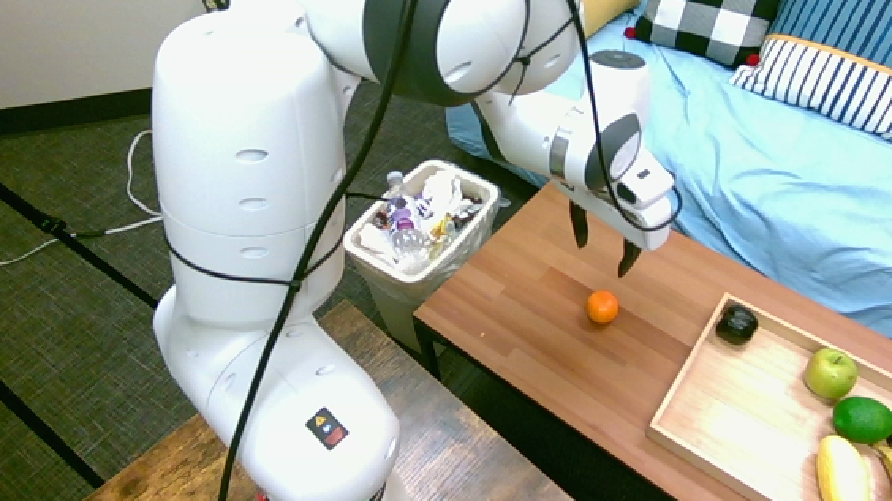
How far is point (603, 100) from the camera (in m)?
0.722
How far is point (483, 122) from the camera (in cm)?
74.7
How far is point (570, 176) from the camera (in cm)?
72.9
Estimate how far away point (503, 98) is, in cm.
70.5
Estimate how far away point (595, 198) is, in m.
0.897
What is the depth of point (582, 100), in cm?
72.9
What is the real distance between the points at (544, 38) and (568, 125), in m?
0.216
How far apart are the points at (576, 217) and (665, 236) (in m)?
0.163
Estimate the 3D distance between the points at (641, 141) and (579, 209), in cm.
17.9
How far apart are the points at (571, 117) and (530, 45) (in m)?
0.219
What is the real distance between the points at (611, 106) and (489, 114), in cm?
14.0
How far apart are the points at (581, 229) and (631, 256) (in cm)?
9.7
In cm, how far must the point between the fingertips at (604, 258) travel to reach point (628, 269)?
4.9
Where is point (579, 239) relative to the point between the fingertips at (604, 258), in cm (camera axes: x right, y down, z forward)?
-3.8, -2.9, 1.2
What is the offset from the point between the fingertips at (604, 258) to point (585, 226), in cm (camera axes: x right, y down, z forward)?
-3.0, -5.0, -0.3
